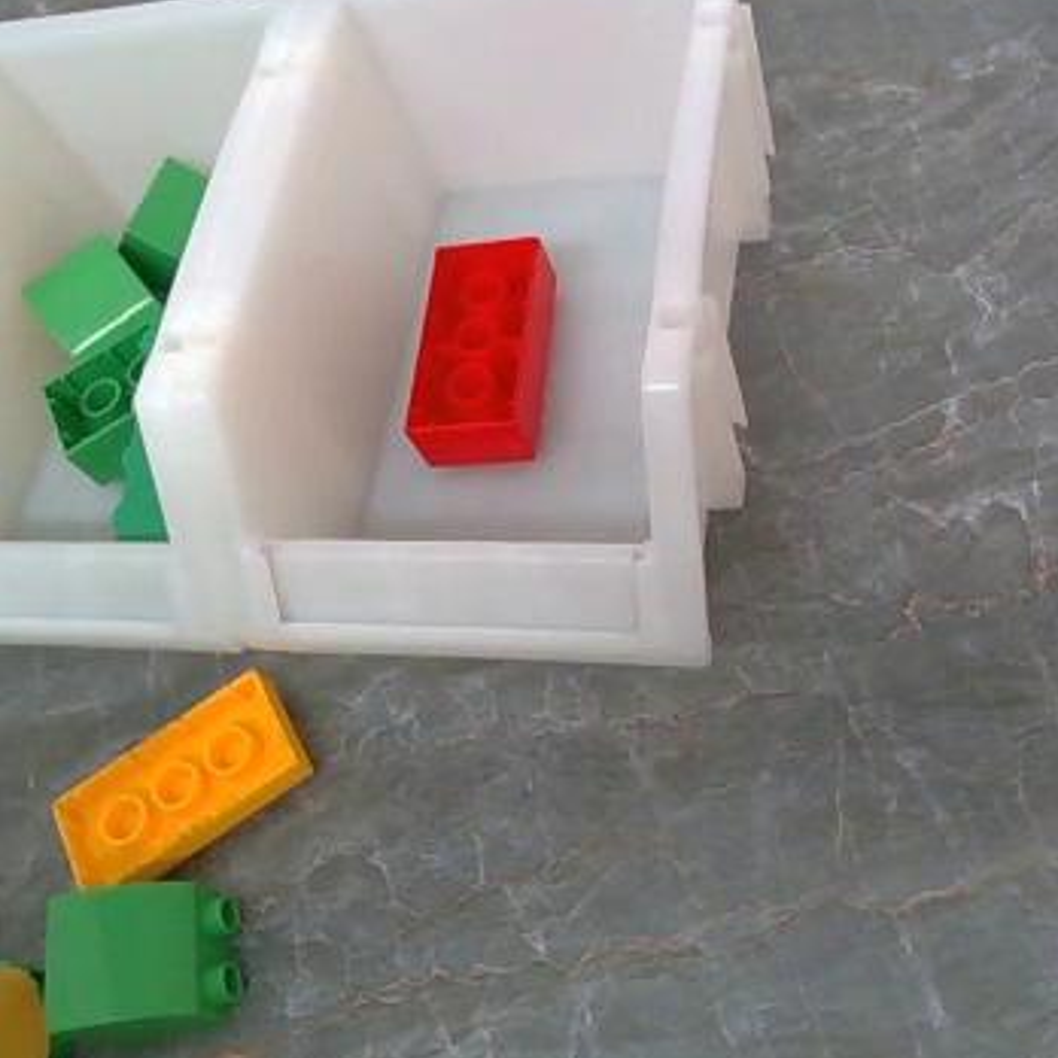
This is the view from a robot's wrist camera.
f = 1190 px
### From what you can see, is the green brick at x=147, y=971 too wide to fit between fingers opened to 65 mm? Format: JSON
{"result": false}

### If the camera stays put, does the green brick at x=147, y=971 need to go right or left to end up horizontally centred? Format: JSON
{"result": "right"}

